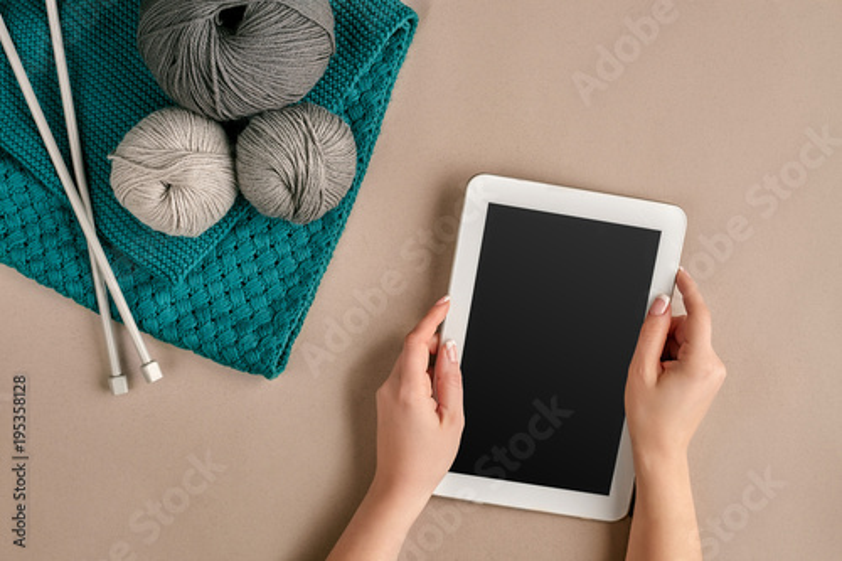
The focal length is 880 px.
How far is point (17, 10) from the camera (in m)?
0.650
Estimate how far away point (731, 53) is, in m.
0.687
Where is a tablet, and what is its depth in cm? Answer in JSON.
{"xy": [551, 341], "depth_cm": 68.0}
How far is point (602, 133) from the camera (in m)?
0.686
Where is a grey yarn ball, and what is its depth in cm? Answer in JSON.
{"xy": [175, 172], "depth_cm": 58.5}
